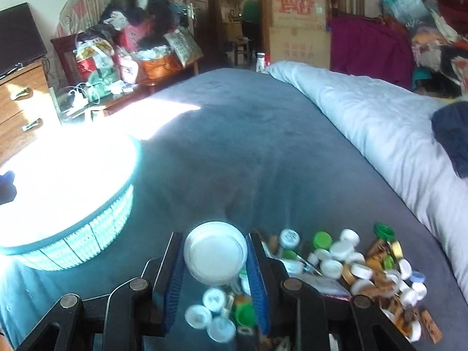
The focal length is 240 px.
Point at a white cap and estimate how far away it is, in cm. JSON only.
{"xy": [216, 258], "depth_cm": 11.0}
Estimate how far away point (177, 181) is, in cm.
48.6
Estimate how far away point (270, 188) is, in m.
0.453
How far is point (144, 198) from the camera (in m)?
0.445
